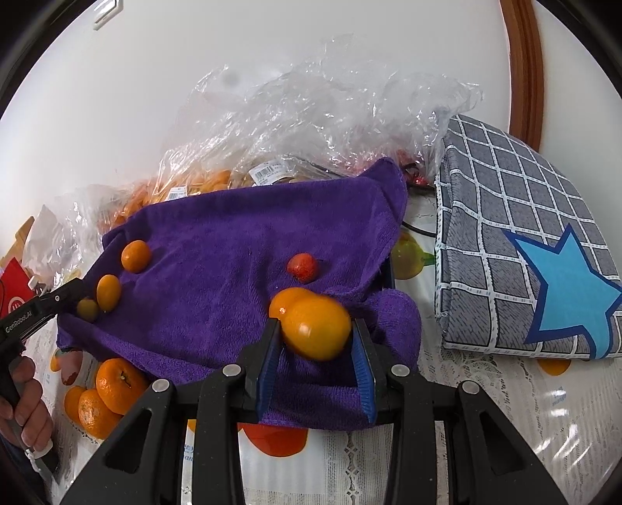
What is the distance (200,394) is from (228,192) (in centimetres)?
24.5

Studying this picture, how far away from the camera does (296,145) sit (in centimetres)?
27.7

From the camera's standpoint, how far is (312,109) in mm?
273

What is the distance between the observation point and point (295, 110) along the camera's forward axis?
0.280m

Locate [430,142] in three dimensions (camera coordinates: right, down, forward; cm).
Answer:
(11.7, -12.4, 20.1)

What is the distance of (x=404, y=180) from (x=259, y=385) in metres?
0.218

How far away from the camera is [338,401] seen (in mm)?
92

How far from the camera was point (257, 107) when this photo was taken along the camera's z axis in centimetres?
29.9

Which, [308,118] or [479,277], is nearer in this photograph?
[479,277]

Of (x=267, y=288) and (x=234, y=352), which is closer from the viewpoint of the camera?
(x=234, y=352)

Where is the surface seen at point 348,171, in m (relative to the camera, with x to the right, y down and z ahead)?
(0.039, -0.109, 0.267)

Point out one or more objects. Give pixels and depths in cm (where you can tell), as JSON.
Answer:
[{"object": "blue star", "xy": [544, 264]}, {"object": "smaller orange fruit", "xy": [284, 301]}, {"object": "blurred orange", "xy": [317, 332], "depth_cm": 10.0}, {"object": "small red fruit", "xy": [302, 267], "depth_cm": 17.3}]

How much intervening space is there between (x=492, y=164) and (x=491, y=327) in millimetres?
204

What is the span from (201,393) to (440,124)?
0.278 m

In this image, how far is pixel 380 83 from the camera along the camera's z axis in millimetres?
189

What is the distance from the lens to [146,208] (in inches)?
11.14

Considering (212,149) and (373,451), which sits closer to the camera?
(373,451)

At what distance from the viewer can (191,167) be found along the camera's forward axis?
0.326 metres
